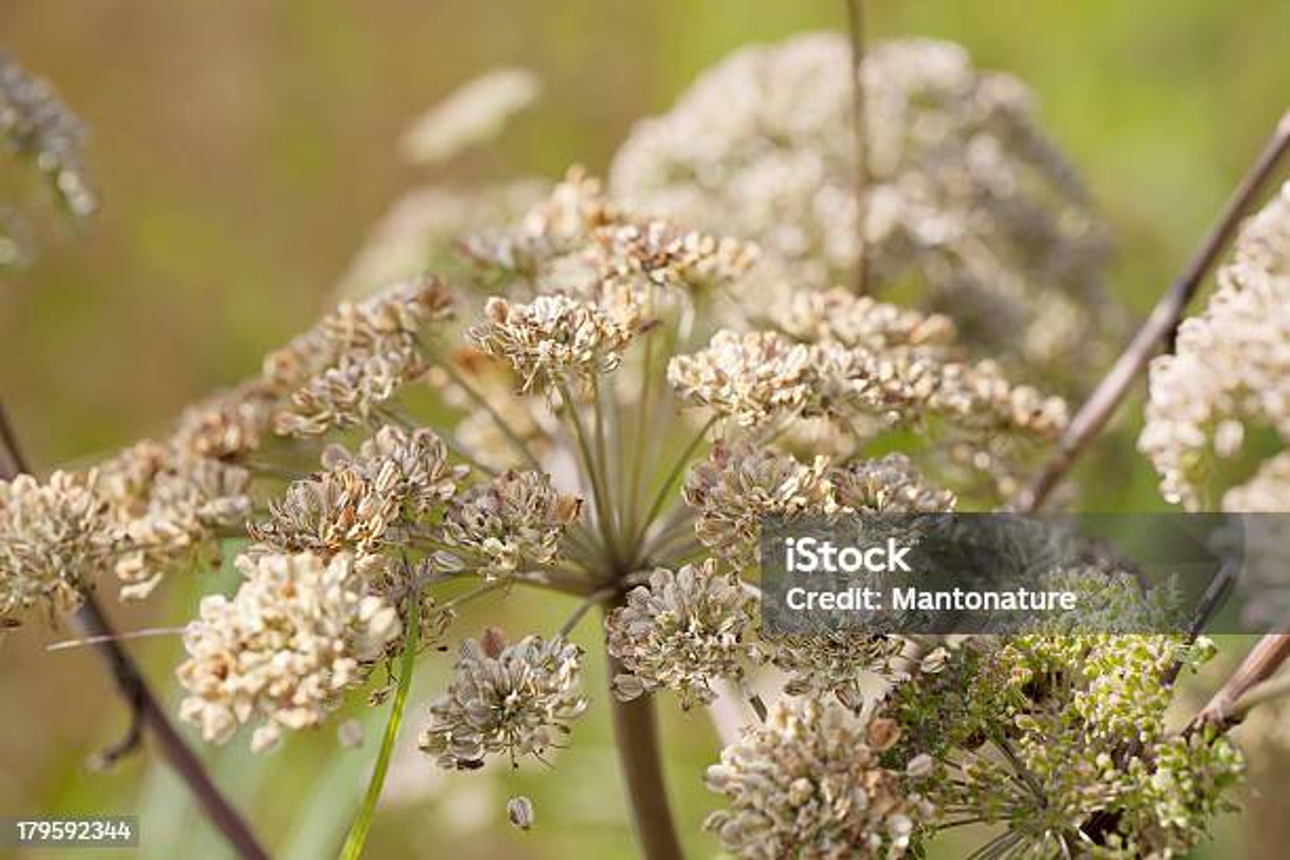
Q1. Tell me how long the cream colored florets at [920, 190] is, end to end.
Options: 207 millimeters | 69 millimeters | 119 millimeters
A1. 119 millimeters

Q2. Looking at this photo, what's the depth of the thin curved stem at [673, 479]?
Options: 335 millimeters | 633 millimeters | 177 millimeters
A2. 335 millimeters

Q3. How far apart, point to point, are the cream colored florets at [920, 190] and the plant stem at [591, 473]?
Options: 299 millimeters | 179 millimeters
A3. 179 millimeters

Q4. distance camera the cream colored florets at [920, 190]
Options: 3906 millimeters | 969 millimeters | 482 millimeters | 1945 millimeters
A4. 482 millimeters

Q5. How far does the plant stem at [591, 473] lie from the point of view of this shot?
Options: 537 millimeters | 334 millimeters | 208 millimeters
A5. 334 millimeters

